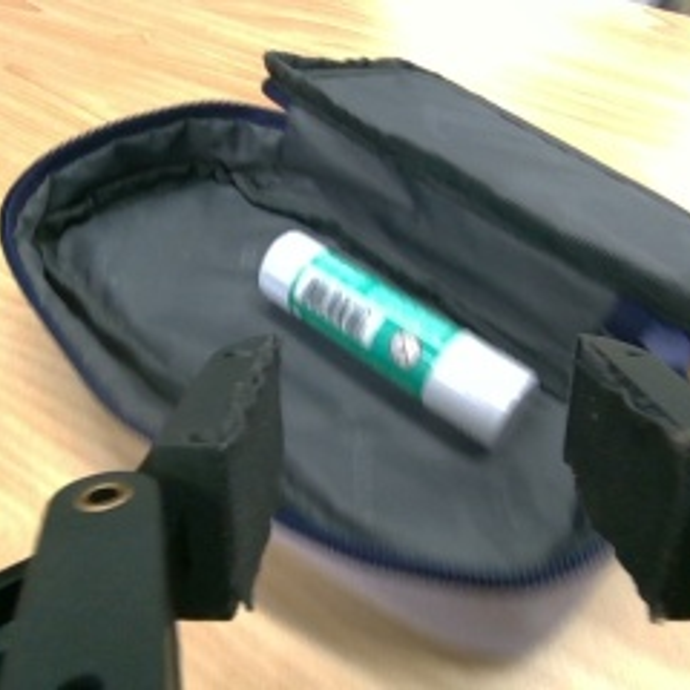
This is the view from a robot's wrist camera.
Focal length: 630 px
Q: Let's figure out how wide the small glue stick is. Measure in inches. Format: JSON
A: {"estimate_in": 1.0}
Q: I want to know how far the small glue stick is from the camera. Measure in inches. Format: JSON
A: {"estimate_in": 7.0}
